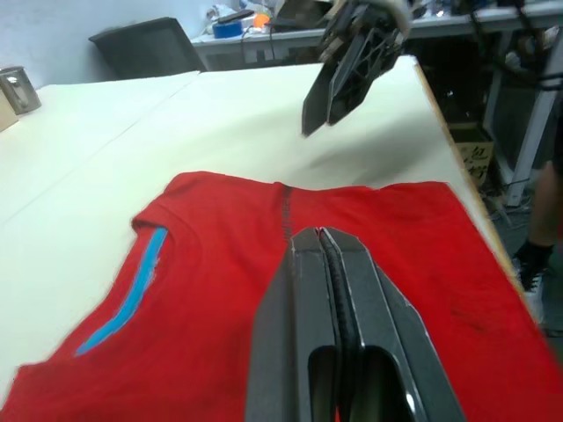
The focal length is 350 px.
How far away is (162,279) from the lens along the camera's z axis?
20.8 cm

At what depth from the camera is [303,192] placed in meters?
0.265

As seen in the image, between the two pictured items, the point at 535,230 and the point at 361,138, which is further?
the point at 535,230

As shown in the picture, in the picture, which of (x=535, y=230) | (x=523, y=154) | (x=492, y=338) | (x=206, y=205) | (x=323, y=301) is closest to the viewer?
(x=323, y=301)

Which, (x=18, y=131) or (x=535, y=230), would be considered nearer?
(x=18, y=131)

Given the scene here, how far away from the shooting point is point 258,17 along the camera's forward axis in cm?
125.4

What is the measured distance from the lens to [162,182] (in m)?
0.325

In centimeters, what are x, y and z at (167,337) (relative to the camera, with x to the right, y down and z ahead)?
(-5.7, 6.4, 17.4)

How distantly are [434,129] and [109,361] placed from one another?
336 mm

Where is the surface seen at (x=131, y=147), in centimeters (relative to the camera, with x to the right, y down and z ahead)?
(-17.7, -7.5, 40.8)

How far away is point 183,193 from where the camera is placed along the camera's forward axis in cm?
28.3

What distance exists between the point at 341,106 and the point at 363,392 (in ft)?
0.780

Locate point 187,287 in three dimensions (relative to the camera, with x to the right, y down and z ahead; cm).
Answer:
(-5.4, 4.4, 20.0)

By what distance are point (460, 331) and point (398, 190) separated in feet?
0.381

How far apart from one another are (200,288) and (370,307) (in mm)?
151

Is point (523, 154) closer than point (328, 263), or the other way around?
point (328, 263)

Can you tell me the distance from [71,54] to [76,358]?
3.009 ft

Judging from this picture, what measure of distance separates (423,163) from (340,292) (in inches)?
10.18

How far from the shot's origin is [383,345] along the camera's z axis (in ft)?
0.190

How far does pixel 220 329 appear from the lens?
0.174 meters

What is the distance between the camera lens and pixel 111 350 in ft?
0.560

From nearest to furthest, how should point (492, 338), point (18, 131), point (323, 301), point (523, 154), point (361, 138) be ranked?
1. point (323, 301)
2. point (492, 338)
3. point (361, 138)
4. point (18, 131)
5. point (523, 154)

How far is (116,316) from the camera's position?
0.621 feet
